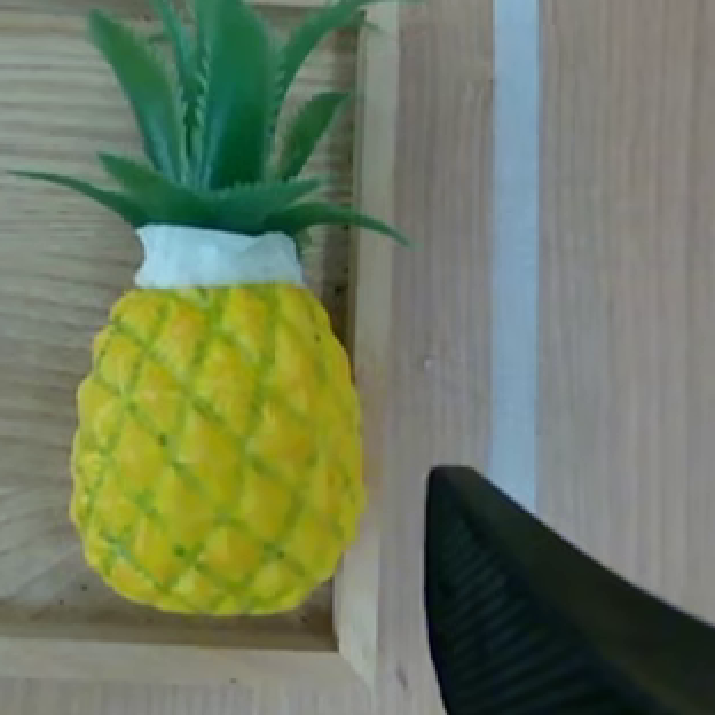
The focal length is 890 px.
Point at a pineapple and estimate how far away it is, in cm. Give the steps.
Location: (218, 464)
Endpoints: (154, 606), (242, 1)
Span in pixels = √((242 - 154)² + (606 - 1)²) = 611 px
True span ≈ 10.7 cm
Distance from the camera = focal length · true span / span in pixels = 890 · 10.7 / 611 = 15.6 cm
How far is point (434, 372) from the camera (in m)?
0.22
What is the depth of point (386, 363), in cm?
20.3
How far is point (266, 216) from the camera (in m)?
0.17
